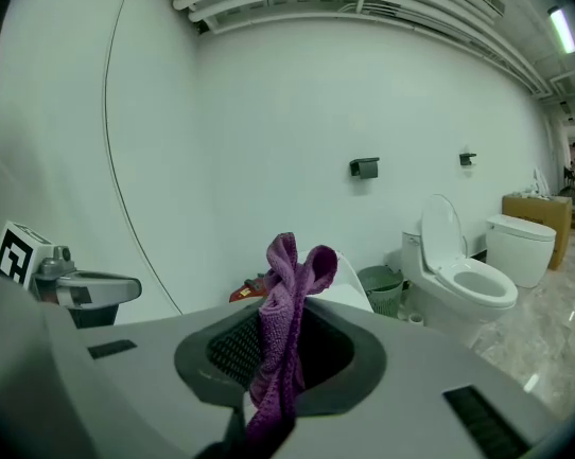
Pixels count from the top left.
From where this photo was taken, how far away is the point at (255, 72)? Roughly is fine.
About 0.87 m from the camera.
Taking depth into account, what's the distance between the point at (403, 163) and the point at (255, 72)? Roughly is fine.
About 1.32 m, straight-line.
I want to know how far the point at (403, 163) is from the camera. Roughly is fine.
0.98 m.
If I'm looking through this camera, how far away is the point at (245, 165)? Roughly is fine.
Roughly 1.05 m from the viewpoint.
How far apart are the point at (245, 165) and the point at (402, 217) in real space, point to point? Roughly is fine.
roughly 1.22 m
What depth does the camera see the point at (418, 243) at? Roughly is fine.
It's 0.78 m away.
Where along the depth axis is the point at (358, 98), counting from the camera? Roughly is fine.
Its depth is about 0.89 m.
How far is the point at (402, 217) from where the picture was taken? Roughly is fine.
It's roughly 1.07 m from the lens.
